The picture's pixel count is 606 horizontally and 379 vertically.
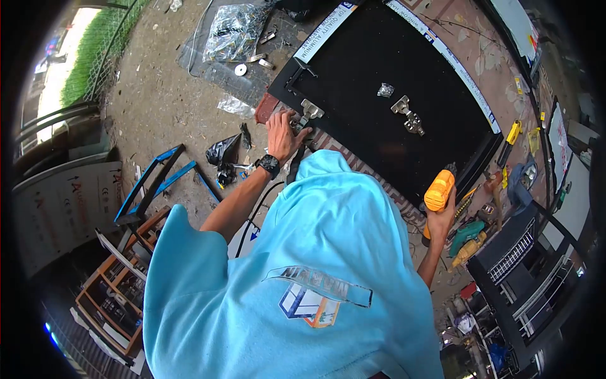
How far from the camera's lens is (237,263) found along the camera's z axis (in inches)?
9.13

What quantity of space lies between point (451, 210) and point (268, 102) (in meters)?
0.526

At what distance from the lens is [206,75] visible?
0.435 meters

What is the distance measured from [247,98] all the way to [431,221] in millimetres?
556

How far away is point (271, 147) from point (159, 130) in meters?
1.473

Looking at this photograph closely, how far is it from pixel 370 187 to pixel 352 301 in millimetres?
232

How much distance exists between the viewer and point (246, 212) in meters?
0.384

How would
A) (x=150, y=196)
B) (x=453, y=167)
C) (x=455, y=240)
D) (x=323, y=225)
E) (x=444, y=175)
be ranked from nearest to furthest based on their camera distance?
(x=323, y=225)
(x=444, y=175)
(x=453, y=167)
(x=455, y=240)
(x=150, y=196)

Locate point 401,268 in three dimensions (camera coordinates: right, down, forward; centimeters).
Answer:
(14.3, 12.7, 25.8)

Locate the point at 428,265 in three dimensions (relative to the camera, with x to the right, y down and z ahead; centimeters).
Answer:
(26.8, 17.7, 35.0)

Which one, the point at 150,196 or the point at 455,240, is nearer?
the point at 455,240

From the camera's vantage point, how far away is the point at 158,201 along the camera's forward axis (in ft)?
4.610

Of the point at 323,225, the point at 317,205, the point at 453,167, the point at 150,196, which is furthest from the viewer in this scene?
the point at 150,196

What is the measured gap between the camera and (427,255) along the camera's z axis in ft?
1.192

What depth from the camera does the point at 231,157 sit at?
1267 millimetres

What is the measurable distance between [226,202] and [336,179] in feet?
0.720

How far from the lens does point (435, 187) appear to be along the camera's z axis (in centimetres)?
34.3

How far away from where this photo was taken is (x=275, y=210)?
37.4cm

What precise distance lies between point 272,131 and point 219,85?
22.6 centimetres

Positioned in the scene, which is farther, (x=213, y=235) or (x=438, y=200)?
(x=438, y=200)

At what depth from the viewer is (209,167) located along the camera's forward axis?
4.365ft

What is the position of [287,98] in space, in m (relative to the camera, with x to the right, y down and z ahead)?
(-0.055, -0.220, 0.449)
